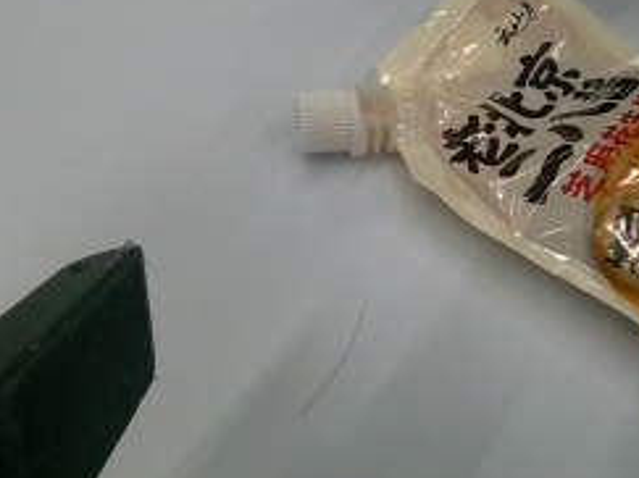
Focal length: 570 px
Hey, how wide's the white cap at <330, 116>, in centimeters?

About 1.9 cm

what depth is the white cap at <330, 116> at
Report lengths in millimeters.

About 163 mm

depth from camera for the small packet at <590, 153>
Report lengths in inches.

About 5.8 in

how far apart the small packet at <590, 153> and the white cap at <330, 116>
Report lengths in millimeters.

About 71 mm

